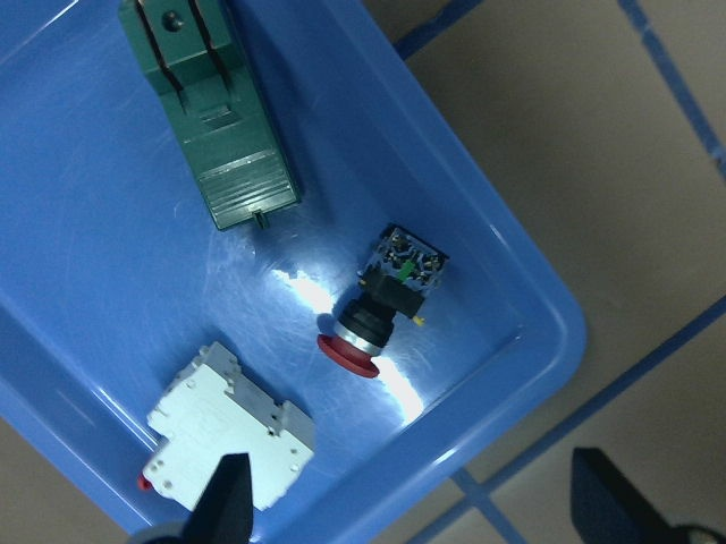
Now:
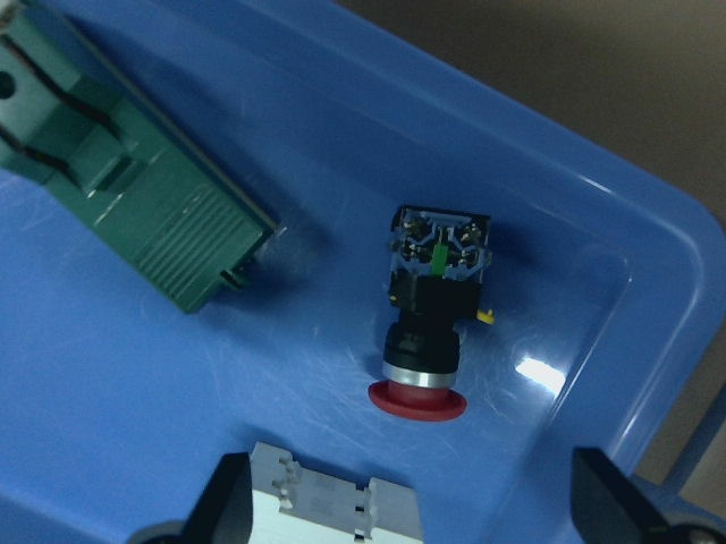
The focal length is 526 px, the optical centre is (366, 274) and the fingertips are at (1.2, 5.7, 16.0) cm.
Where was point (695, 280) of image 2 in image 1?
[557, 353]
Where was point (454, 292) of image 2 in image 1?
[405, 296]
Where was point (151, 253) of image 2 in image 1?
[213, 177]
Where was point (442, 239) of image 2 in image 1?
[413, 258]
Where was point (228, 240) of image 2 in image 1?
[269, 193]
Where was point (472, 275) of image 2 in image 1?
[422, 290]
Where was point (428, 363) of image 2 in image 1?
[369, 334]
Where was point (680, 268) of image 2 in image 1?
[551, 342]
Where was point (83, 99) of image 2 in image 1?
[221, 56]
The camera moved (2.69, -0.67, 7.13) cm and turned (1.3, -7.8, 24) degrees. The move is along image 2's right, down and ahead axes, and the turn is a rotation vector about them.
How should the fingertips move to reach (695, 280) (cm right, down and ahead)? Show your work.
Match in image 1: (557, 353)
Lens distortion: small
Without the rotation = (557, 353) rotated by (-1.3, 7.8, -24) degrees = (661, 265)
Parallax in x = 661 − 695 = -34 px
Pixels from centre = 661 − 366 = 295 px
Depth = (focal length × move right − pixels from centre × move ahead) ÷ parallax = (526 × 2.69 − 295 × 7.13) ÷ (-34) = (1414.94 − 2103.35) ÷ (-34) = -688.41 ÷ (-34) = 20.2 cm
Right of the camera = (x − centre x) × depth ÷ focal length = (695 − 366) × 20.2 ÷ 526 = 12.6 cm
Down from the camera = (y − centre y) × depth ÷ focal length = (280 − 274) × 20.2 ÷ 526 = 0.2 cm
Offset = (right, down, depth) − fingertips = (12.6, 0.2, 20.2) − (1.2, 5.7, 16.0) = (11.4, -5.5, 4.2) cm
Between the fingers? no
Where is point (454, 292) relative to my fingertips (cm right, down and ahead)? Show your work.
Match in image 1: (405, 296)
Lens distortion: small
Without the rotation = (405, 296) rotated by (-1.3, 7.8, -24) degrees = (484, 275)
Parallax in x = 484 − 454 = 30 px
Pixels from centre = 484 − 366 = 118 px
Depth = (focal length × move right − pixels from centre × move ahead) ÷ parallax = (526 × 2.69 − 118 × 7.13) ÷ 30 = (1414.94 − 841.34) ÷ 30 = 573.6 ÷ 30 = 19.1 cm
Right of the camera = (x − centre x) × depth ÷ focal length = (454 − 366) × 19.1 ÷ 526 = 3.2 cm
Down from the camera = (y − centre y) × depth ÷ focal length = (292 − 274) × 19.1 ÷ 526 = 0.7 cm
Offset = (right, down, depth) − fingertips = (3.2, 0.7, 19.1) − (1.2, 5.7, 16.0) = (2.0, -5.0, 3.1) cm
Between the fingers? no
